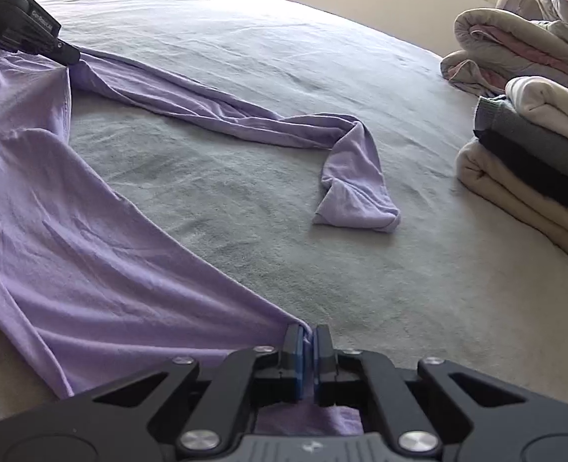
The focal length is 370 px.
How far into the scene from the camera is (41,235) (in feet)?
0.537

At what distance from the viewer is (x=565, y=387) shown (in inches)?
7.44

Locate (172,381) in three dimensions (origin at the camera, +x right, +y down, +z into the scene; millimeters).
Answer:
(-25, 33, 74)

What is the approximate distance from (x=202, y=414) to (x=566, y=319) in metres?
0.317

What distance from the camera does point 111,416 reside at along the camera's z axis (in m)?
0.059

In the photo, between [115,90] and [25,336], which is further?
[115,90]

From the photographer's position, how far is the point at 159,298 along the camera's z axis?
0.152m

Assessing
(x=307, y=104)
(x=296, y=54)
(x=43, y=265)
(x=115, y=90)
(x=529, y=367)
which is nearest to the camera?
(x=43, y=265)

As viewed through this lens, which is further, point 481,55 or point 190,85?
point 481,55

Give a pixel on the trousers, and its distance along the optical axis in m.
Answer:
(56,231), 0.167 m

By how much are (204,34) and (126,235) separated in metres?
0.613

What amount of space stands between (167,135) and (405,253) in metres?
0.224

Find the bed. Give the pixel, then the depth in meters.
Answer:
(256, 76), 0.497 meters

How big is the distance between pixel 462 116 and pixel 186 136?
1.748 ft

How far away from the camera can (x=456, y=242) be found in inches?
11.64

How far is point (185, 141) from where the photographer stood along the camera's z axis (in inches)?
12.29

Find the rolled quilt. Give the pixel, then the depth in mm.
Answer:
(522,45), 745 mm

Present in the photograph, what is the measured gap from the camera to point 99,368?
128 mm

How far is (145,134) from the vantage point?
1.003 feet

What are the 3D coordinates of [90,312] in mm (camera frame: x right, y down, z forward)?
(-84, 34, 142)
